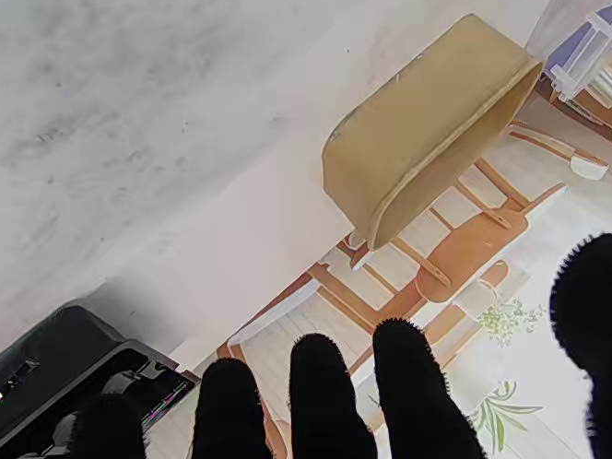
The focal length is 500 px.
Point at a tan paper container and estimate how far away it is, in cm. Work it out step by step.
Location: (420, 130)
Edges: (338, 205), (516, 44)
Apparent size = sqrt((516 - 338)^2 + (205 - 44)^2) = 240 px
Actual size: about 15.7 cm
Depth = focal length * actual size / apparent size = 500 * 15.7 / 240 = 32.7 cm
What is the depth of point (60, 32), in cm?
13.5
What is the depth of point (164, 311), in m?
0.315
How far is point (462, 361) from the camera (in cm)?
56.0
